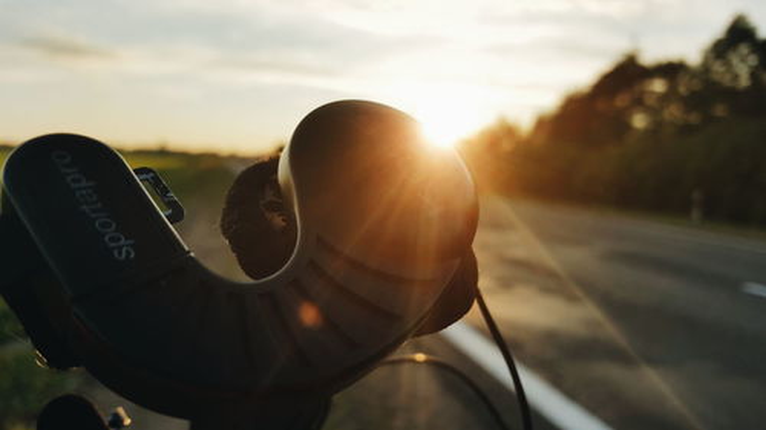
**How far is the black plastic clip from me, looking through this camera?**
Close to 494 millimetres.

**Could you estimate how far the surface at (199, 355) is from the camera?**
I'd say 422 millimetres.

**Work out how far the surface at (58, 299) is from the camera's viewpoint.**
That's 444 millimetres.

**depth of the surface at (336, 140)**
468 millimetres from the camera.

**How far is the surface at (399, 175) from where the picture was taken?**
Approximately 461 millimetres.

